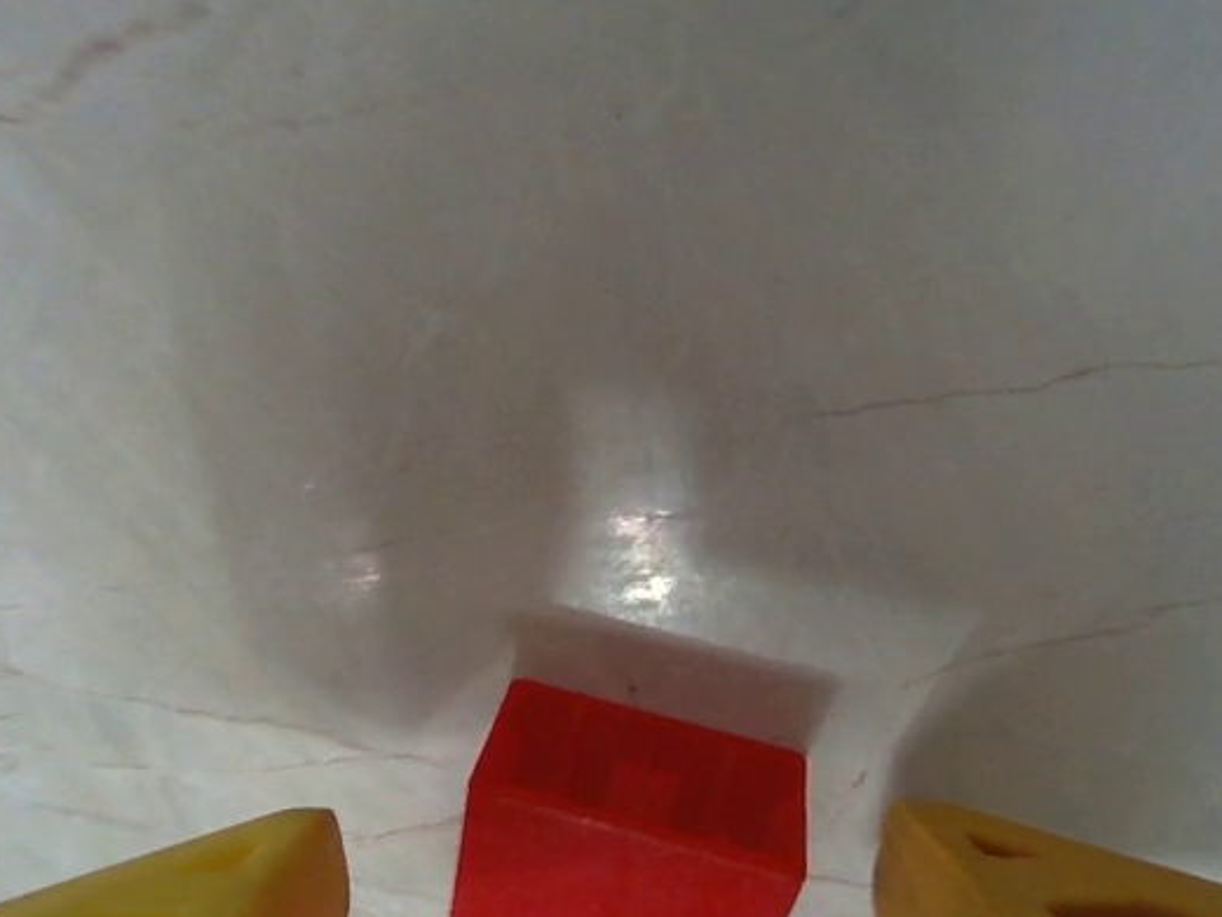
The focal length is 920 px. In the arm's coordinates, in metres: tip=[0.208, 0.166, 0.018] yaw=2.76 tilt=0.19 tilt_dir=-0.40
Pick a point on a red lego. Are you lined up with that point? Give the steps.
Red lego: pixel (629, 871)
Spot straight below the gripper: (608, 857)
Error right in the image ≈ 0.003 m
Error up in the image ≈ 0.004 m
Image right, in the arm's axes = (cos(yaw), sin(yaw)) = (cos(2.76), sin(2.76)) = (-0.928, 0.372)
Image up, in the arm's axes = (-sin(yaw), cos(yaw)) = (-0.372, -0.928)
Move = error right × image right + error up × image up = 0.003 × (-0.928, 0.372) + 0.004 × (-0.372, -0.928) = (-0.004, -0.003) m
Goal = tip + move = (0.208, 0.166) + (-0.004, -0.003) = (0.204, 0.163) m
Length of the move = √((-0.004)² + (-0.003)²) = 0.005 m
Lined up (within 0.02 m)? 0.005 < 0.02, so yes
